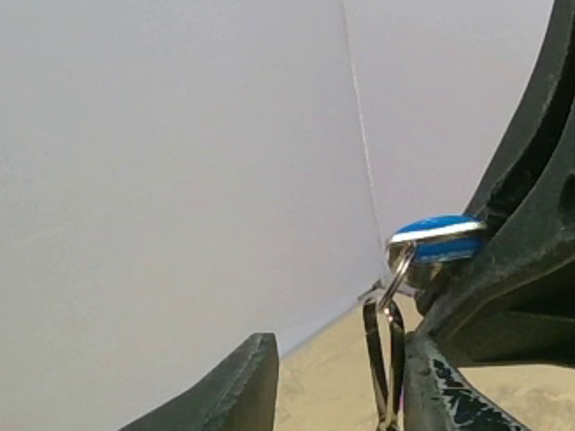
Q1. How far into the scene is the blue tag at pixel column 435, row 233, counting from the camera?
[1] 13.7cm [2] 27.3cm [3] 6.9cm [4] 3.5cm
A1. 1

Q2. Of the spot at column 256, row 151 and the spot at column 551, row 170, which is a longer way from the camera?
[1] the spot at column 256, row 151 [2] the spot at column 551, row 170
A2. 1

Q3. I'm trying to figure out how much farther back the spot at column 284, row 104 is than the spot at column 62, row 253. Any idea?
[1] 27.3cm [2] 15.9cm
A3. 2

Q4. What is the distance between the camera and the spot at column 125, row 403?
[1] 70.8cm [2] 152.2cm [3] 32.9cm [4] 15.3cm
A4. 1

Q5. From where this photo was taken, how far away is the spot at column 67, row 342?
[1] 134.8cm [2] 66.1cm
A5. 2

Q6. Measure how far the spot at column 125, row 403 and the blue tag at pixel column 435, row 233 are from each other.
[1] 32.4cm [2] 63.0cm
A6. 2

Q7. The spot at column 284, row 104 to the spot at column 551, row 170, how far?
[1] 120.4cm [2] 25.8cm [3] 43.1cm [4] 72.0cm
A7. 4

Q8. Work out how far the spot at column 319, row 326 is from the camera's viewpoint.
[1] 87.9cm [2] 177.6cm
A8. 1

